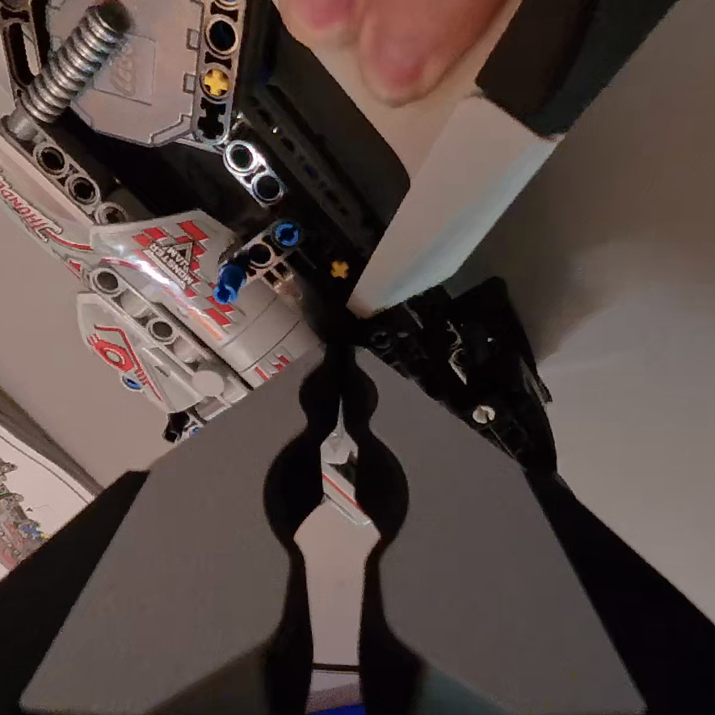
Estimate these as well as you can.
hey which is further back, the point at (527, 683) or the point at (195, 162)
the point at (195, 162)
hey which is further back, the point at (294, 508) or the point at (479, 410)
the point at (479, 410)
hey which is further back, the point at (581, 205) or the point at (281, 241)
the point at (581, 205)
